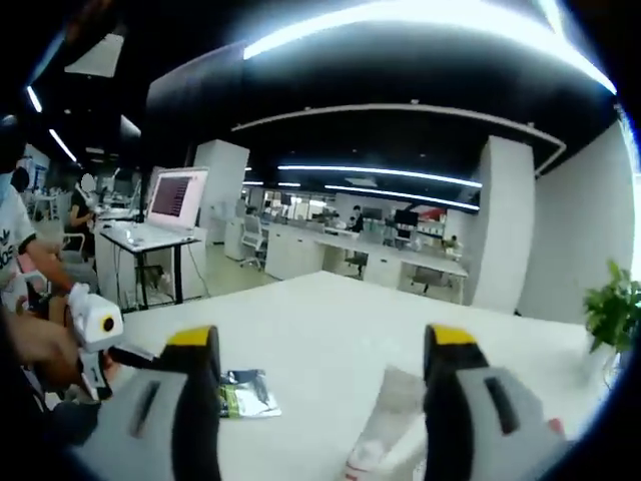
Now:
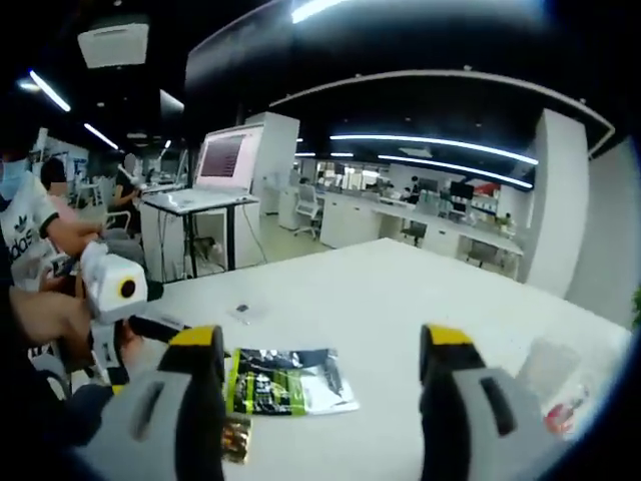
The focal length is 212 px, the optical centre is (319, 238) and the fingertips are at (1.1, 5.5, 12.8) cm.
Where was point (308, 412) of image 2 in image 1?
[243, 416]
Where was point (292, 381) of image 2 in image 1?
[229, 393]
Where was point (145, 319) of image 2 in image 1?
[122, 349]
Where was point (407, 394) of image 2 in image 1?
[337, 403]
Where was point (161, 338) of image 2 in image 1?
[135, 364]
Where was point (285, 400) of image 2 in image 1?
[225, 406]
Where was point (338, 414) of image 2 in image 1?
[265, 418]
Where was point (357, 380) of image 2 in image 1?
[281, 393]
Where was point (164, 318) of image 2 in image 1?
[136, 349]
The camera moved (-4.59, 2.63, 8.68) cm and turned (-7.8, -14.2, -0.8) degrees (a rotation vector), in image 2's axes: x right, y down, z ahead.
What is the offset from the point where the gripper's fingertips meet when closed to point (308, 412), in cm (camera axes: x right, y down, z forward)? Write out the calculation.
Match in image 1: (243, 416)
Lens distortion: too large to triangulate
Depth: about 19.5 cm
Right of the camera: about -1.3 cm
Down from the camera: about 21.5 cm
From the fingertips = (right, down, depth) - fingertips = (-1.3, 21.5, 19.5) - (1.1, 5.5, 12.8) = (-2.4, 16.0, 6.7) cm
Is that point where the fingertips would close? no
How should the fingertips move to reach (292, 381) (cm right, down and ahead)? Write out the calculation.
Match in image 1: (229, 393)
Lens distortion: too large to triangulate
Depth: about 24.1 cm
Right of the camera: about -3.6 cm
Down from the camera: about 19.7 cm
From the fingertips = (right, down, depth) - fingertips = (-3.6, 19.7, 24.1) - (1.1, 5.5, 12.8) = (-4.7, 14.2, 11.3) cm
Is that point where the fingertips would close? no
